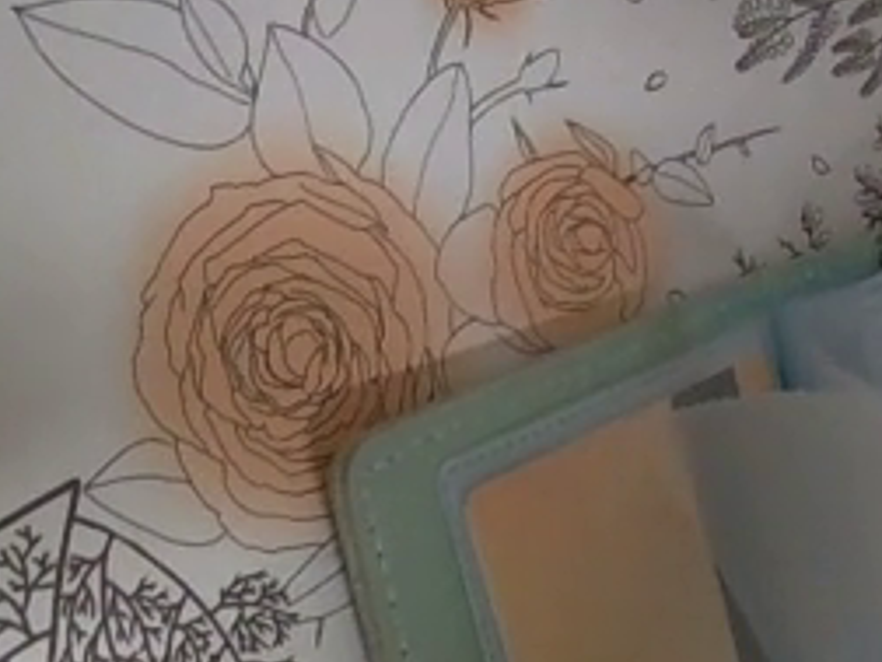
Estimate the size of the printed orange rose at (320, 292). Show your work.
Actual size ≈ 3.9 cm
Edge pixels: (183, 464), (396, 199)
Apparent size = √((396 - 183)² + (464 - 199)²) = 340 px
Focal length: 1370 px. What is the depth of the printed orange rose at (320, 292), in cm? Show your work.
Distance from the camera = focal length × actual size / apparent size = 1370 × 3.9 / 340 = 15.7 cm
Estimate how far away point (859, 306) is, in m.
0.197
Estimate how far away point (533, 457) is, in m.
0.162
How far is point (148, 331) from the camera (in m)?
0.139
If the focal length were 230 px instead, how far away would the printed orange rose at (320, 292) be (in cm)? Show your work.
Distance from the camera = focal length × actual size / apparent size = 230 × 3.9 / 340 = 2.6 cm
